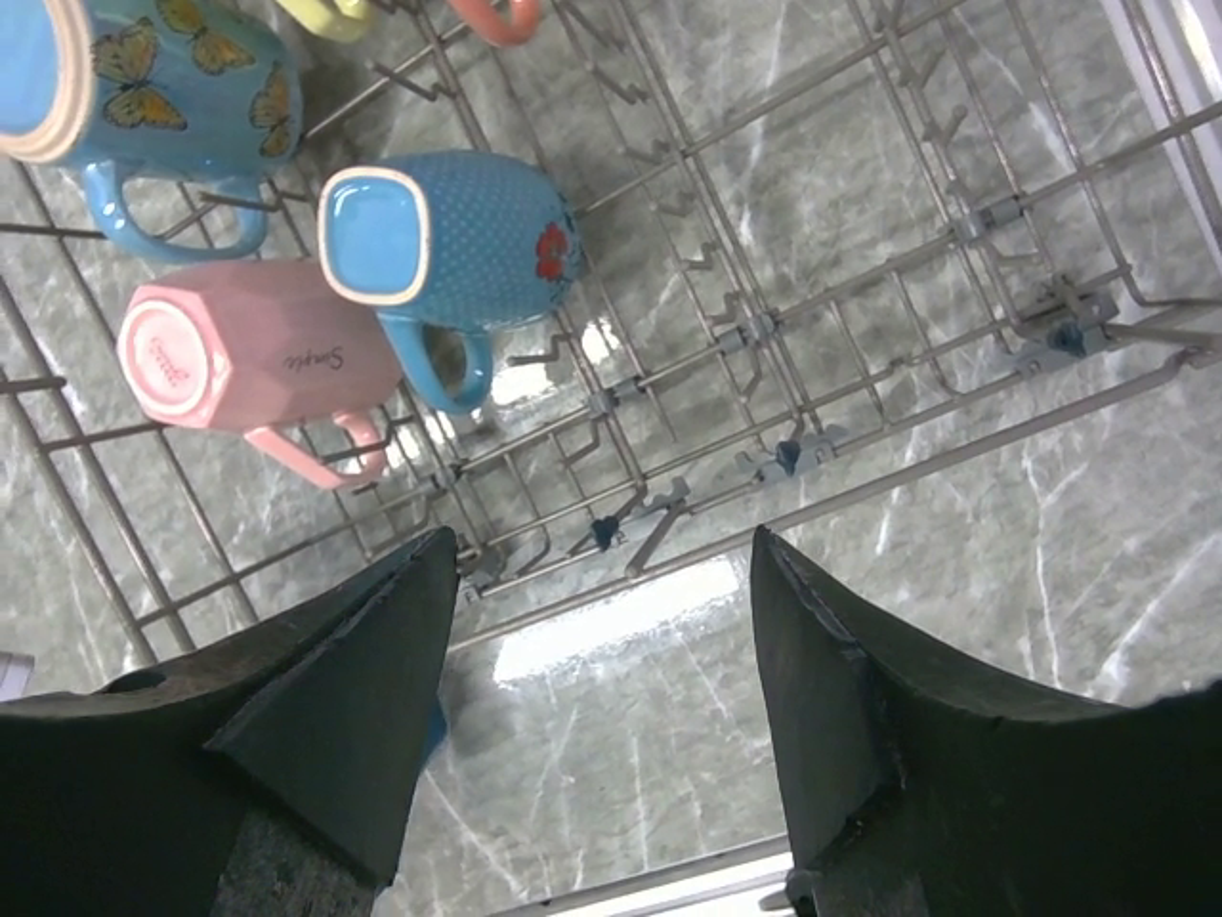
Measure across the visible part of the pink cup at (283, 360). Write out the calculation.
Real span ≈ 11.8 cm
Opposite edges: (131, 299), (381, 400)
Span in the image = √((381 - 131)² + (400 - 299)²) = 270 px
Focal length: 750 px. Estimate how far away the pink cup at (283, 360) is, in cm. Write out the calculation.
Distance = focal length · real span / span in the image = 750 · 11.8 / 270 = 32.8 cm
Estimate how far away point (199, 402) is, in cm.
30.6
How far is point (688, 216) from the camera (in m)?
0.39
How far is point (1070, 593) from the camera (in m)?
0.38
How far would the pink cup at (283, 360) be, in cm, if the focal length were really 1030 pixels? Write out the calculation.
Distance = focal length · real span / span in the image = 1030 · 11.8 / 270 = 45.0 cm
